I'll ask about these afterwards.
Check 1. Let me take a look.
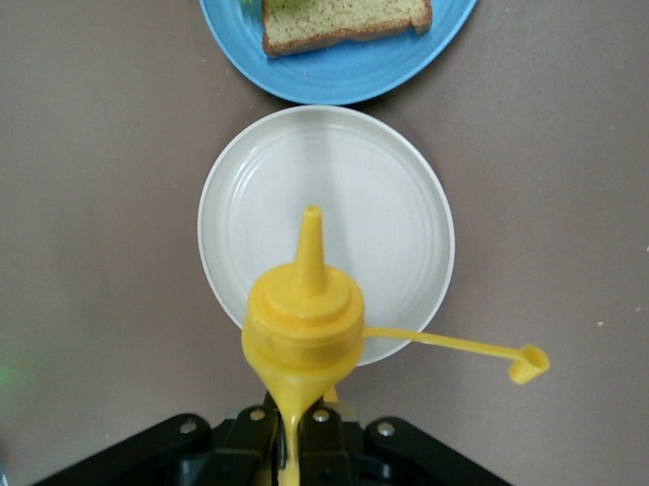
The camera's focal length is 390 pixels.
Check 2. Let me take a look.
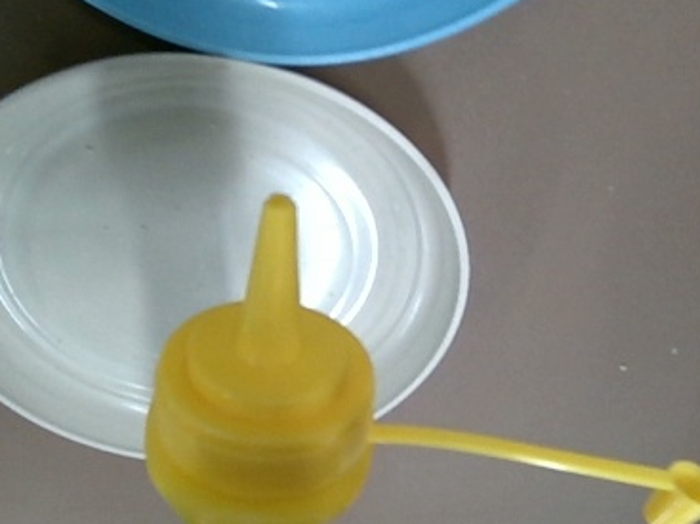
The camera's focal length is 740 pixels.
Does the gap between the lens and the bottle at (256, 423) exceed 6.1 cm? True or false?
true
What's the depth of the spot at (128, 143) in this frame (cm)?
Roughly 24.6 cm from the viewpoint.
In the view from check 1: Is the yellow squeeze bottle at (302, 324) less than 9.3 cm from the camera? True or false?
false
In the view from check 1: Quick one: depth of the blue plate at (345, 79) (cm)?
Around 27.7 cm.
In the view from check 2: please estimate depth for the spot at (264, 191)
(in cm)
I'd say 26.6 cm.
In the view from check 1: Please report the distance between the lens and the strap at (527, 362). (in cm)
Its depth is about 28.0 cm.
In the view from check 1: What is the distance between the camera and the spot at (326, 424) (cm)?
I'd estimate 11.3 cm.
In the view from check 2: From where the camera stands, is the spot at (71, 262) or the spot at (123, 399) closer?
The nearer one is the spot at (71, 262).
